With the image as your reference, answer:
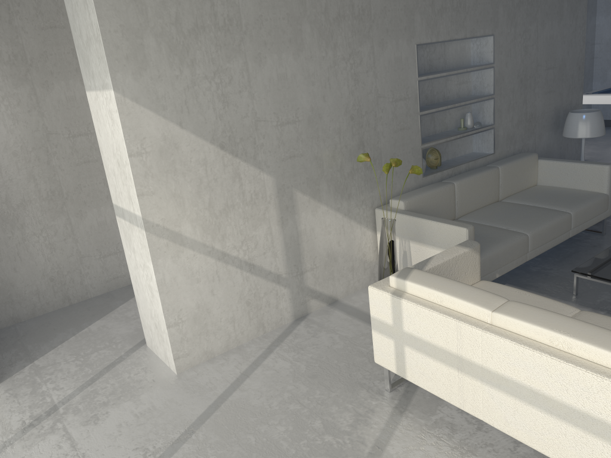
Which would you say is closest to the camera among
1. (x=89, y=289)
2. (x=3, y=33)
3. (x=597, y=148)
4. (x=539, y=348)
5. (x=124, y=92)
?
(x=539, y=348)

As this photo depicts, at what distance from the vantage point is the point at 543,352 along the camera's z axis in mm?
1898

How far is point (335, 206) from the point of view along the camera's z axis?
3.63 metres

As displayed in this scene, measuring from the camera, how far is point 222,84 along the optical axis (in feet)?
9.73

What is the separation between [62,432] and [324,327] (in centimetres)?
161

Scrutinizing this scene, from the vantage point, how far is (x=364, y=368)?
9.71ft

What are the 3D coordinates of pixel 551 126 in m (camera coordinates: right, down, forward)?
(2.36, -0.98, 5.09)

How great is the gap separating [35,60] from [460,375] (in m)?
3.56

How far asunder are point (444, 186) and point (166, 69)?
2.18m

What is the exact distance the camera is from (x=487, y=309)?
2.13 m

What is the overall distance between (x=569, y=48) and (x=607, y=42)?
4153mm

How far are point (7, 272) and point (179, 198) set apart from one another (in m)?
1.92

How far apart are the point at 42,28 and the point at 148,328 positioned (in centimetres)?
231

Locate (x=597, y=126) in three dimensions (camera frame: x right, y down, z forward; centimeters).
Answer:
(256, -90, 464)

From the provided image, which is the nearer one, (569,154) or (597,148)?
(569,154)

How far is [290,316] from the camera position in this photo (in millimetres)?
3571

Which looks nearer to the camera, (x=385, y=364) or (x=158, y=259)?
(x=385, y=364)

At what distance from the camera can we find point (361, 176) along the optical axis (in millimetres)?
3723

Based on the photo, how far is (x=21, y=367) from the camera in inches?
135

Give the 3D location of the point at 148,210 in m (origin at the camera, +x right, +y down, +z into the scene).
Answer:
(-0.84, -0.10, 2.84)

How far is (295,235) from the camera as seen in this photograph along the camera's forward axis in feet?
11.4

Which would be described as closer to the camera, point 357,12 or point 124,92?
point 124,92

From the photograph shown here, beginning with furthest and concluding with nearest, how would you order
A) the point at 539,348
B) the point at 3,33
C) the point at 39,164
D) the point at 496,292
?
the point at 39,164, the point at 3,33, the point at 496,292, the point at 539,348
